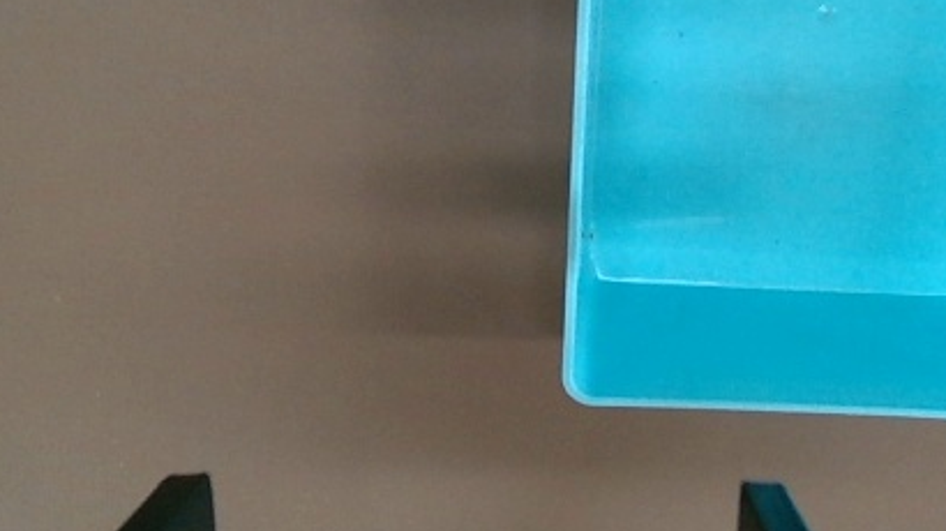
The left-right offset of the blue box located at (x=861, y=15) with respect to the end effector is 16.7 cm right.
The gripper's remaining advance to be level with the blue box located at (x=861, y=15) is 27.8 cm.
